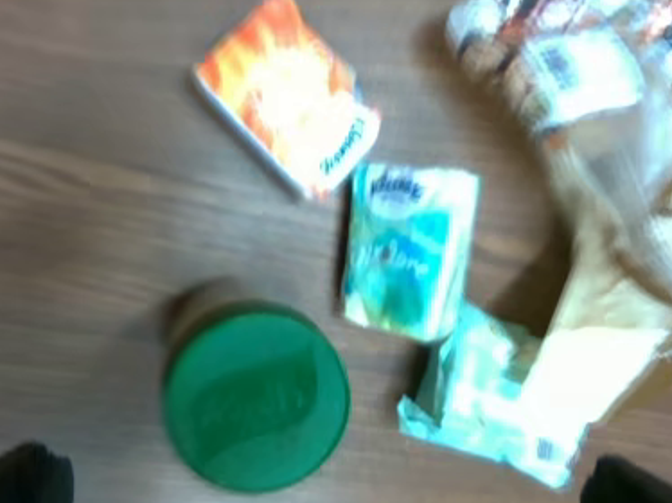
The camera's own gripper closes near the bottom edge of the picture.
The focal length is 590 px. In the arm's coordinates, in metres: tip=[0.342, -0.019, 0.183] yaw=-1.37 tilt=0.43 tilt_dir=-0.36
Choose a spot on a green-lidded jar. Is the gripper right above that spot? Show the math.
Green-lidded jar: at (257, 396)
Going straight down, the gripper lands at: (245, 342)
Gap right in the picture ~ 0.004 m
Gap up in the picture ~ -0.019 m
Picture right, in the arm's axes = (cos(yaw), sin(yaw)) = (cos(-1.37), sin(-1.37)) = (0.199, -0.980)
Picture up, in the arm's axes = (-sin(yaw), cos(yaw)) = (0.980, 0.199)
Move = gap right * picture right + gap up * picture up = 0.004 * (0.199, -0.980) + (-0.019) * (0.980, 0.199) = (-0.018, -0.008) m
New position = tip + move = (0.342, -0.019) + (-0.018, -0.008) = (0.324, -0.027) m
Length of the move = sqrt((-0.018)**2 + (-0.008)**2) = 0.01970 m
Lined up (within 0.02 m)? 0.01970 < 0.02, so yes
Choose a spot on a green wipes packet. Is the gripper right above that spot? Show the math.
Green wipes packet: at (414, 202)
Going straight down, the gripper lands at: (245, 342)
Gap right in the picture ~ 0.076 m
Gap up in the picture ~ 0.050 m
Picture right, in the arm's axes = (cos(yaw), sin(yaw)) = (cos(-1.37), sin(-1.37)) = (0.199, -0.980)
Picture up, in the arm's axes = (-sin(yaw), cos(yaw)) = (0.980, 0.199)
Move = gap right * picture right + gap up * picture up = 0.076 * (0.199, -0.980) + 0.050 * (0.980, 0.199) = (0.064, -0.065) m
New position = tip + move = (0.342, -0.019) + (0.064, -0.065) = (0.406, -0.084) m
Length of the move = sqrt(0.064**2 + (-0.065)**2) = 0.091 m
Lined up (within 0.02 m)? 0.091 >= 0.02, so no
